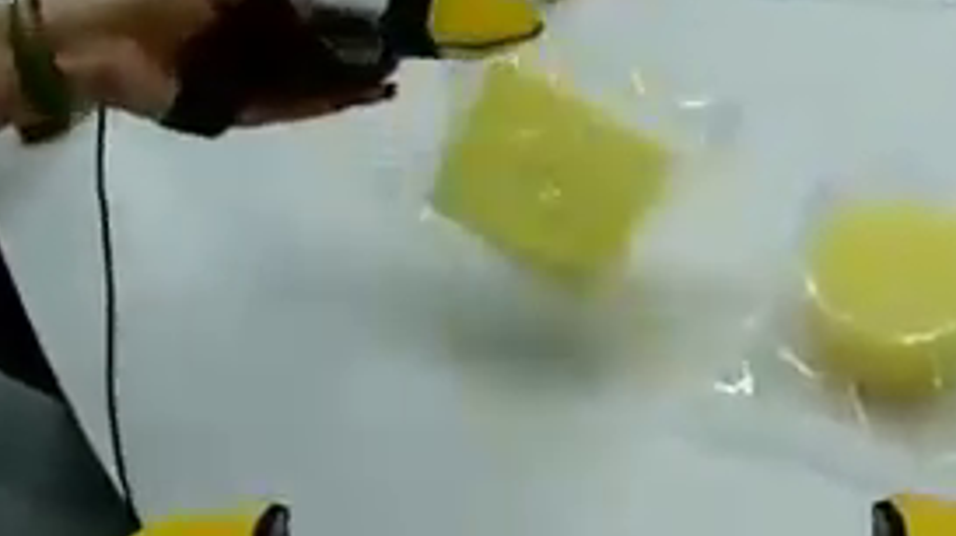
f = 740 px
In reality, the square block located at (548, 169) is 9.5 cm wide.
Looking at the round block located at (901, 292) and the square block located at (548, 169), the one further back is the square block.
